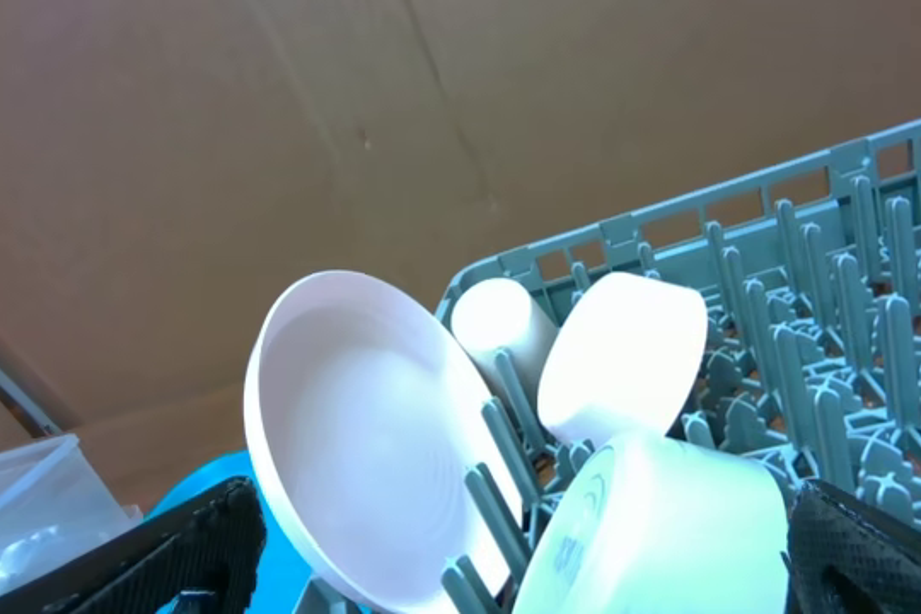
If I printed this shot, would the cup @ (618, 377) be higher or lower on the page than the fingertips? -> The cup @ (618, 377) is higher in the shot.
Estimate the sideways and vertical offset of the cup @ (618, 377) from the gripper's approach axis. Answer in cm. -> Shift 4.5cm to the right and 7.5cm down.
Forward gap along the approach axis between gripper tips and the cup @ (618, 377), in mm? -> Approximately 162mm.
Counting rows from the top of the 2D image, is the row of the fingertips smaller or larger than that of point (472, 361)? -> The row number is larger for the fingertips.
